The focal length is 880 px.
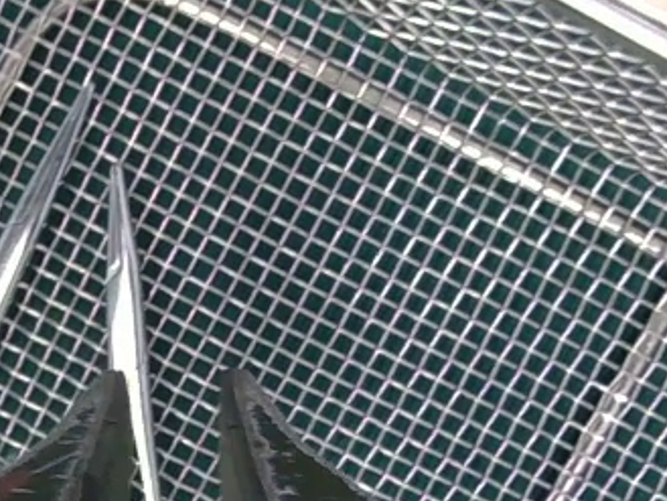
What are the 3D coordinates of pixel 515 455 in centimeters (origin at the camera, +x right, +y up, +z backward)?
(4.0, -4.7, -20.6)

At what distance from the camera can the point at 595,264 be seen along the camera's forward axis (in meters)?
0.206

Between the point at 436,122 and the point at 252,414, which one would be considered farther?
the point at 436,122

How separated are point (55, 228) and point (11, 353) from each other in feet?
0.102

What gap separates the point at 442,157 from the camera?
202 millimetres

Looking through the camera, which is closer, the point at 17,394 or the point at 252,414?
the point at 252,414

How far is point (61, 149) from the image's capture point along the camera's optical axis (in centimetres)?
18.8

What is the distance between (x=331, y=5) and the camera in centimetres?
19.2

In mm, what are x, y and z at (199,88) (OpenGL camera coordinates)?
(-30, 36, -195)

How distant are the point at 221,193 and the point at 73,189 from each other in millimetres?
33

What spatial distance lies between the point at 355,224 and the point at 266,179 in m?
0.022

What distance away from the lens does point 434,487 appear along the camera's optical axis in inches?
8.09

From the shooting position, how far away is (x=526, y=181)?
20.2 centimetres

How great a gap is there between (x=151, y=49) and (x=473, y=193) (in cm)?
7.9

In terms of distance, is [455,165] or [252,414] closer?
[252,414]

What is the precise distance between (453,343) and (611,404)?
0.125 ft

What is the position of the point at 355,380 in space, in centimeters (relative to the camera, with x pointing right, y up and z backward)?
(0.4, -2.9, -20.1)

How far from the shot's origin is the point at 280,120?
0.647ft

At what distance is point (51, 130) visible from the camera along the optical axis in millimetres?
192

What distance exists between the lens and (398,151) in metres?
0.201

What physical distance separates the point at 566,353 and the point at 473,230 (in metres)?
0.035
